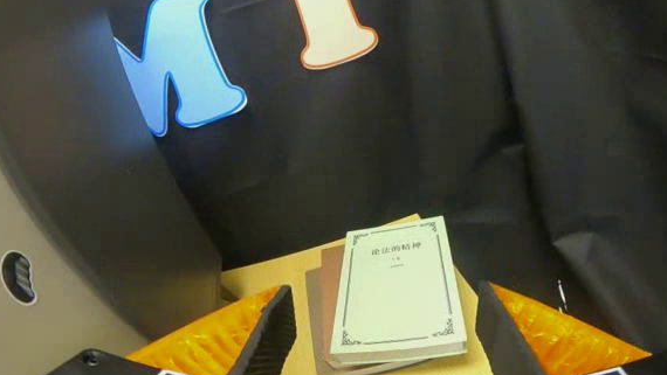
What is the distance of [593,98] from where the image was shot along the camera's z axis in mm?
524

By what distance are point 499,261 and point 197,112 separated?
0.814 m

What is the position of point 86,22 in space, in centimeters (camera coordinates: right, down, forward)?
(-35.8, -23.6, 38.8)

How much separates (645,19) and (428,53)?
452 millimetres

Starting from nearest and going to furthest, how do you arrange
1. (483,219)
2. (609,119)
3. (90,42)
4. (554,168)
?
1. (90,42)
2. (609,119)
3. (554,168)
4. (483,219)

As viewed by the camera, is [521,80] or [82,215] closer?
[82,215]

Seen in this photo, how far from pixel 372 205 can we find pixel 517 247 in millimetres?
377

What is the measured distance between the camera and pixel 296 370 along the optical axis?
1.621 ft

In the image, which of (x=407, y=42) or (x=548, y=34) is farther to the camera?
(x=407, y=42)

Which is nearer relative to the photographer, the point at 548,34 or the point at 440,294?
the point at 440,294

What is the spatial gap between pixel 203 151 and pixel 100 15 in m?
0.380

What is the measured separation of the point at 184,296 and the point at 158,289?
0.192ft

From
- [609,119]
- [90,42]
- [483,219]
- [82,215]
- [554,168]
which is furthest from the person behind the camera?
[483,219]

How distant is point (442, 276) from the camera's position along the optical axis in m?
0.455

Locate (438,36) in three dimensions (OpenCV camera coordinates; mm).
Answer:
(215, -356, 698)

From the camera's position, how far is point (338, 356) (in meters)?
0.397

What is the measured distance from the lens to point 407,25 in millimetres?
718

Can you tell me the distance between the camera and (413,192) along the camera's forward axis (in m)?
0.883

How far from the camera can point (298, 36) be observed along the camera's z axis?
0.701m

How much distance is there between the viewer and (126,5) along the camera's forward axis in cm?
58.3

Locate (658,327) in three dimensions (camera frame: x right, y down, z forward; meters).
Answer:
(0.576, 0.335, 0.451)

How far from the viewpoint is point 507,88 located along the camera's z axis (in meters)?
0.689

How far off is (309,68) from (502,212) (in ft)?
1.898
